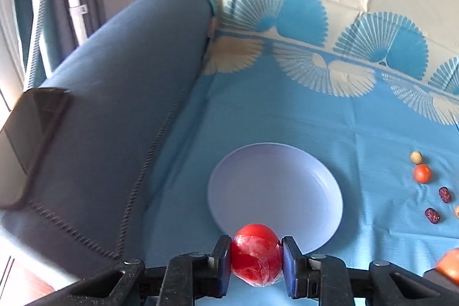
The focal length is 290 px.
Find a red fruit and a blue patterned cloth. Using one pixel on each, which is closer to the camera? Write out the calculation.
Red fruit: at (256, 259), depth ≈ 13.0 cm
Blue patterned cloth: at (364, 130), depth ≈ 55.9 cm
Compare the depths: 13.0 < 55.9
Closer: red fruit
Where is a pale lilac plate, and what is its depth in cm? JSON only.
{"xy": [267, 181], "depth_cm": 44.3}
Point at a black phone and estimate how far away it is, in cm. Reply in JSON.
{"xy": [23, 150], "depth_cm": 22.7}
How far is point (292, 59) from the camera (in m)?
0.67
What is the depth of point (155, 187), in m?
0.41
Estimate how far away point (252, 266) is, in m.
0.13
